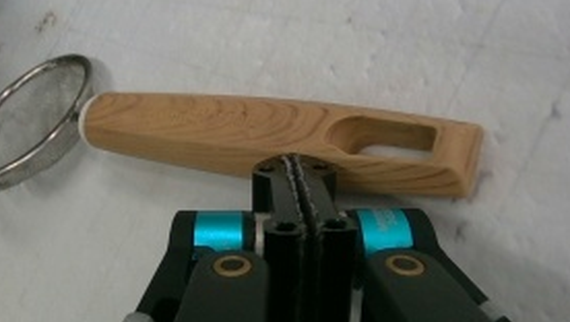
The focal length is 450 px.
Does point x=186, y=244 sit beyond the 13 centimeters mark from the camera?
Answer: Nope
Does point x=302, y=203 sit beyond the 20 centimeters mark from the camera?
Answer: Nope
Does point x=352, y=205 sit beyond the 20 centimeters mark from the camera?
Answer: Nope
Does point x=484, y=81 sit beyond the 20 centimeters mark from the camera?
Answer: Nope
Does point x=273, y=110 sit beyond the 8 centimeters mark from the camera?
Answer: Yep
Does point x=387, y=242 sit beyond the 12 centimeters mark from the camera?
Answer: Nope
